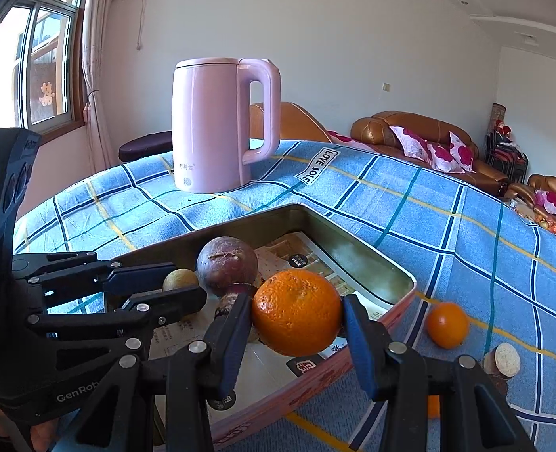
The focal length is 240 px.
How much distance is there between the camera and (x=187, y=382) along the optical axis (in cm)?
5.7

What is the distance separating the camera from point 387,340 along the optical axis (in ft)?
0.248

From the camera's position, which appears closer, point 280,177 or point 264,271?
point 264,271

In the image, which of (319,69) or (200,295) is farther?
(319,69)

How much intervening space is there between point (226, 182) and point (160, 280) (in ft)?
0.821

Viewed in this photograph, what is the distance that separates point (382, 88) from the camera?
2.191m

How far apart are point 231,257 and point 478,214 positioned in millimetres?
333

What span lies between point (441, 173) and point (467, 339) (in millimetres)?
283

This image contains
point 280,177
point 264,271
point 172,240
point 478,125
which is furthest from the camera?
point 478,125

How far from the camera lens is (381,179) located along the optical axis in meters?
0.355

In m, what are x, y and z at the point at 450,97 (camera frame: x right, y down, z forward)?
(2.285, -1.791, 2.341)

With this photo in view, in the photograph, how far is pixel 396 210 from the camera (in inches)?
12.06

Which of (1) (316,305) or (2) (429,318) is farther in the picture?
(2) (429,318)

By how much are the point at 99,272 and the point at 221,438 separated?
0.403 ft

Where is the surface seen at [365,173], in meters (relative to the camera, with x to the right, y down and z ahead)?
(0.139, -0.085, 0.368)

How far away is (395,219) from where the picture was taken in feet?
0.974

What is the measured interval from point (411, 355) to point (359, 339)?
0.023 m

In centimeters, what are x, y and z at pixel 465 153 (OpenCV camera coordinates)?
(223.1, -91.1, 218.9)

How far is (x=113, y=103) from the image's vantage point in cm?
164.7

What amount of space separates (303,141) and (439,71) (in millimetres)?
3193

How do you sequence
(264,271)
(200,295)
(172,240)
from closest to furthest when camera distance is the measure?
(200,295) → (172,240) → (264,271)

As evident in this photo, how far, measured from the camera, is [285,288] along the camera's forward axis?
0.364ft

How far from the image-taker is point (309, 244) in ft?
0.832
